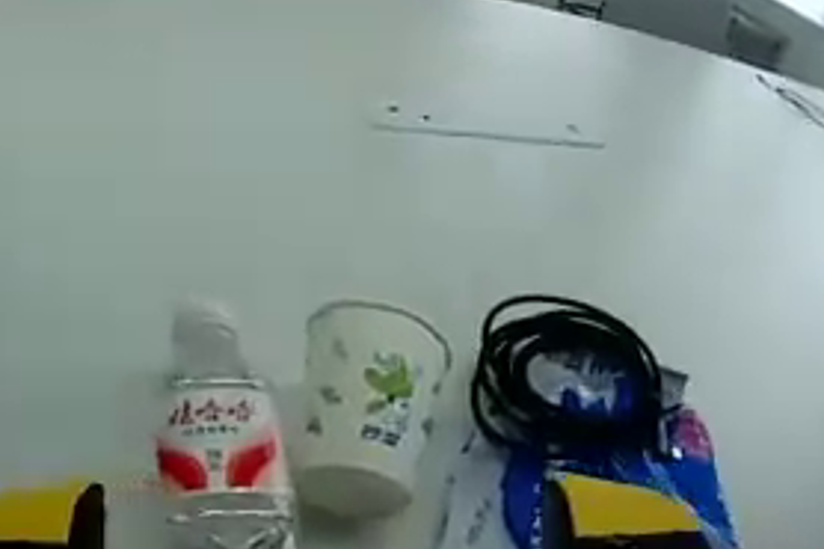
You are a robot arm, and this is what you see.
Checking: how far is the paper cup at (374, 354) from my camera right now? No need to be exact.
Around 26cm
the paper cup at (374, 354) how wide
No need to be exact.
Around 5cm
